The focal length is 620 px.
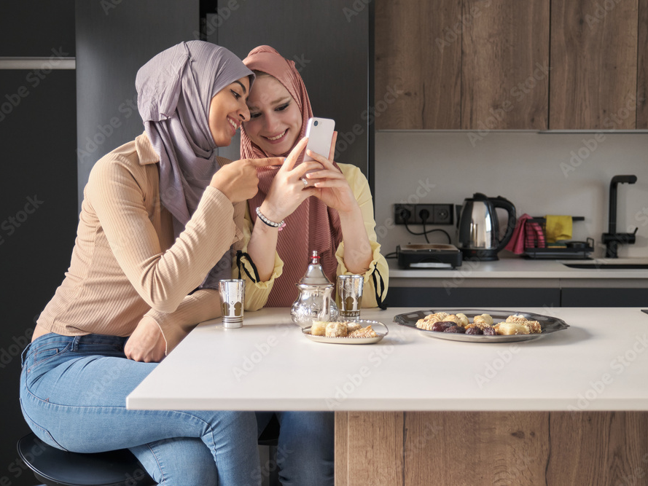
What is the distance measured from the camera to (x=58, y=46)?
219 centimetres

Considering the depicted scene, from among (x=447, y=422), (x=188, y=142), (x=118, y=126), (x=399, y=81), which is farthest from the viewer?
(x=399, y=81)

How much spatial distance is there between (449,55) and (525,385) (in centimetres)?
198

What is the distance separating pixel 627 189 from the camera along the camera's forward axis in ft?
9.64

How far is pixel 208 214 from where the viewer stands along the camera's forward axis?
1.24 metres

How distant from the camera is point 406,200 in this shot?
2920 millimetres

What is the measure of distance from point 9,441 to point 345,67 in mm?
1781

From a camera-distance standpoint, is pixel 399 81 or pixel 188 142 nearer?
pixel 188 142

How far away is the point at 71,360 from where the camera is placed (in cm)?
124

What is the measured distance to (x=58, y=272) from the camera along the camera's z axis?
2213 millimetres

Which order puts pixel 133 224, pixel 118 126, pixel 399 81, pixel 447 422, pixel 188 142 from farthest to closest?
pixel 399 81, pixel 118 126, pixel 188 142, pixel 133 224, pixel 447 422

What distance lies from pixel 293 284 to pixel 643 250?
204cm

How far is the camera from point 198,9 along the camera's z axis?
210 cm

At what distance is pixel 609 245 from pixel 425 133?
100cm

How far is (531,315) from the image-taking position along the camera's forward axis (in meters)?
1.30

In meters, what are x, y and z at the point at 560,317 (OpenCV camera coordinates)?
(0.51, 0.16, 1.35)

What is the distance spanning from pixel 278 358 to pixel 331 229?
0.80m

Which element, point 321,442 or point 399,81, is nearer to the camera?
point 321,442

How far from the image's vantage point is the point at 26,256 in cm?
220

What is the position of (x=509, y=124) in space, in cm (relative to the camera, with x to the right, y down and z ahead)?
(77, -49, 258)

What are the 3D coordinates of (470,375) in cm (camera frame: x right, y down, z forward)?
(21, 19, 89)

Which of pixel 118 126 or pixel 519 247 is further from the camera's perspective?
pixel 519 247

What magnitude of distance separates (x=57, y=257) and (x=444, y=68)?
1.69 m
